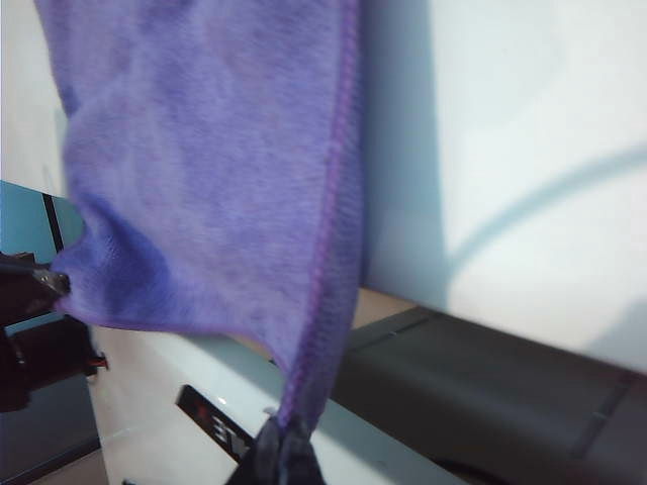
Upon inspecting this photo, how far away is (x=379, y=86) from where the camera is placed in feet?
0.41

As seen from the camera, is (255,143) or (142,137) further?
(142,137)

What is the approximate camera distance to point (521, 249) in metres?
0.11

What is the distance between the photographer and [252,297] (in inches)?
7.44

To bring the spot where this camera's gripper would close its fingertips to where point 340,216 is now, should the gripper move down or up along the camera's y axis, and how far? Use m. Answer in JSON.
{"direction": "up", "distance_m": 0.044}

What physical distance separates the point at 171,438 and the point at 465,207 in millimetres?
326

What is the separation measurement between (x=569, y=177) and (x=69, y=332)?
492 mm

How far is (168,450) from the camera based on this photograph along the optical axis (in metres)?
0.36

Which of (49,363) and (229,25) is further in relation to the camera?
(49,363)

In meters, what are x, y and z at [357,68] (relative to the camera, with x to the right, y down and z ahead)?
(0.007, -0.046, 0.122)

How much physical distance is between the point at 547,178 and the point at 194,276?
17.9cm

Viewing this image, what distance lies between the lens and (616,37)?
0.08 metres

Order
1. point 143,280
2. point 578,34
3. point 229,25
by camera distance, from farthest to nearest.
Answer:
1. point 143,280
2. point 229,25
3. point 578,34

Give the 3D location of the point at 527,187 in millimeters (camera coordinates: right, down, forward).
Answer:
(44, -12, 102)

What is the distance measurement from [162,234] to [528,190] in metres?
0.19

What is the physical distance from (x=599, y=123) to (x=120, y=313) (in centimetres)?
25.7

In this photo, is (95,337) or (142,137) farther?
(95,337)

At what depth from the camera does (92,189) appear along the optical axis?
291 mm

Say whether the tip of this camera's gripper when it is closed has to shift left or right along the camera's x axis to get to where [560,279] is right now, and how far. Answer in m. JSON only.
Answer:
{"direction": "right", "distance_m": 0.059}

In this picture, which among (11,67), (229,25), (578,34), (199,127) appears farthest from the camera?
(11,67)

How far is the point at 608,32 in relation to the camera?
8.2 centimetres

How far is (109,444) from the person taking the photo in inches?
21.39

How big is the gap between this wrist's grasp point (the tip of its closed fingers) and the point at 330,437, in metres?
0.12

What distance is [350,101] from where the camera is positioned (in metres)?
0.13

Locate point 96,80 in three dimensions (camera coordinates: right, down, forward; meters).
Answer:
(-0.131, -0.090, 0.259)

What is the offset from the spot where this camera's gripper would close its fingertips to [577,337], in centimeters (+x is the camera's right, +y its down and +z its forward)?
(6.3, -1.6, 0.5)

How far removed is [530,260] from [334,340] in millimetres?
59
